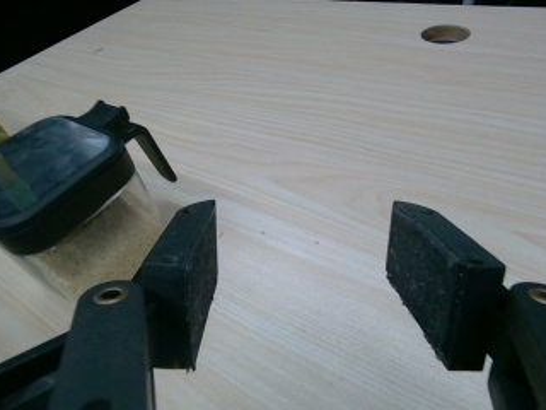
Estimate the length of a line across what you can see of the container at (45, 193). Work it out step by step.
Physical size ≈ 9.1 cm
Edges: (15, 256), (130, 121)
Apparent size = sqrt((130 - 15)^2 + (256 - 121)^2) = 177 px
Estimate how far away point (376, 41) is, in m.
0.413
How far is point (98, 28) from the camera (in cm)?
60.1
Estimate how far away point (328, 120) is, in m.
0.322
